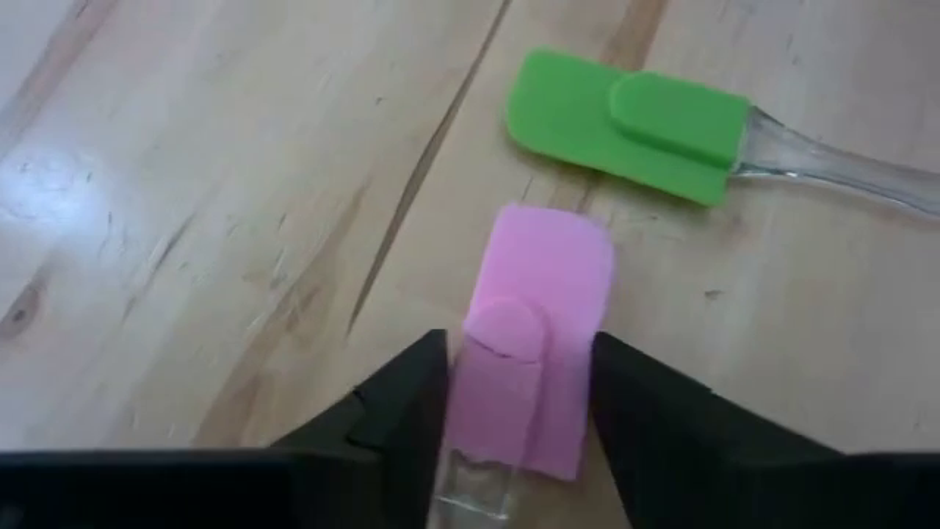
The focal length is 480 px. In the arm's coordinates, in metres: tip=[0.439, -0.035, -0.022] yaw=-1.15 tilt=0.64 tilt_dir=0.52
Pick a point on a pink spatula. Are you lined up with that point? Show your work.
Pink spatula: pixel (532, 331)
Where the gripper would land, going straight down: (518, 351)
Error right in the picture ≈ 0.003 m
Error up in the picture ≈ 0.004 m
Picture right, in the arm's axes = (cos(yaw), sin(yaw)) = (cos(-1.15), sin(-1.15)) = (0.408, -0.913)
Picture up, in the arm's axes = (-sin(yaw), cos(yaw)) = (0.913, 0.408)
Move = error right × picture right + error up × picture up = 0.003 × (0.408, -0.913) + 0.004 × (0.913, 0.408) = (0.005, -0.001) m
New position = tip + move = (0.439, -0.035) + (0.005, -0.001) = (0.444, -0.036) m
Distance to move = √(0.005² + (-0.001)²) = 0.005 m
Lined up (within 0.02 m)? 0.005 < 0.02, so yes
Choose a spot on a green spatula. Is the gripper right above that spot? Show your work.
Green spatula: pixel (624, 122)
Where the gripper would land, going straight down: (518, 351)
Error right in the picture ≈ 0.026 m
Error up in the picture ≈ 0.054 m
Picture right, in the arm's axes = (cos(yaw), sin(yaw)) = (cos(-1.15), sin(-1.15)) = (0.408, -0.913)
Picture up, in the arm's axes = (-sin(yaw), cos(yaw)) = (0.913, 0.408)
Move = error right × picture right + error up × picture up = 0.026 × (0.408, -0.913) + 0.054 × (0.913, 0.408) = (0.060, -0.002) m
New position = tip + move = (0.439, -0.035) + (0.060, -0.002) = (0.499, -0.037) m
Distance to move = √(0.060² + (-0.002)²) = 0.060 m
Lined up (within 0.02 m)? 0.060 ≥ 0.02, so no
